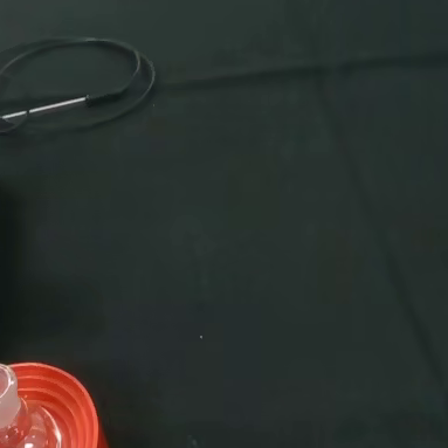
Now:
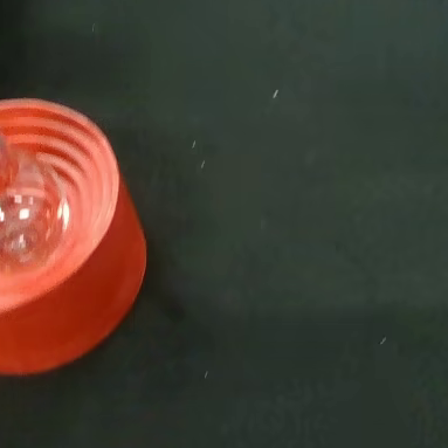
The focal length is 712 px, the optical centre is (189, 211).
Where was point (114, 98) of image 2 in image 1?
[85, 342]
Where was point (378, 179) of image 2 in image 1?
[271, 408]
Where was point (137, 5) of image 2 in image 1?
[100, 265]
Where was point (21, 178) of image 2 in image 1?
[32, 427]
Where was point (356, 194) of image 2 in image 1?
[256, 420]
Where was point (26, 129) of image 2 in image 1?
[30, 384]
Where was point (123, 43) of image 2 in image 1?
[90, 297]
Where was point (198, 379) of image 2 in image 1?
out of view
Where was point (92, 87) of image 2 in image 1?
[69, 333]
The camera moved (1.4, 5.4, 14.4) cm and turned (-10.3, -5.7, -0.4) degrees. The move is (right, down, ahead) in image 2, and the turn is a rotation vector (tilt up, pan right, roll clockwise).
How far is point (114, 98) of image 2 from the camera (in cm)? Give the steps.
Match in image 1: (85, 342)
Lens distortion: small
Corrected for the turn = (85, 342) rotated by (10.3, 5.7, 0.4) degrees = (157, 211)
Parallax in y = 211 - 98 = 113 px
Pixels from centre = 211 - 211 = 0 px
Depth = (focal length × move down - pixels from centre × move ahead) / parallax = (712 × 5.4 - 0 × 14.4) / 113 = (3844.8 - 0) / 113 = 3844.8 / 113 = 34.0 cm
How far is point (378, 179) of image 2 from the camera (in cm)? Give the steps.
Match in image 1: (271, 408)
Lens distortion: small
Corrected for the turn = (271, 408) rotated by (10.3, 5.7, 0.4) degrees = (339, 278)
Parallax in y = 278 - 179 = 99 px
Pixels from centre = 278 - 211 = 67 px
Depth = (focal length × move down - pixels from centre × move ahead) / parallax = (712 × 5.4 - 67 × 14.4) / 99 = (3844.8 - 964.8) / 99 = 2880 / 99 = 29.1 cm
